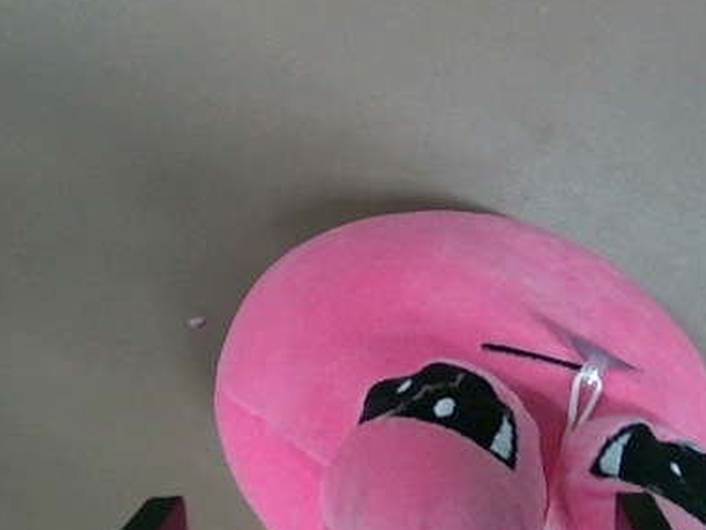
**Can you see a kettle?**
nope

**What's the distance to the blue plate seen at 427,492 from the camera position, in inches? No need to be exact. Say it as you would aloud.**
no blue plate in this image

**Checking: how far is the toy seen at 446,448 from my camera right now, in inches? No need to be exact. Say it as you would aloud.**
six inches

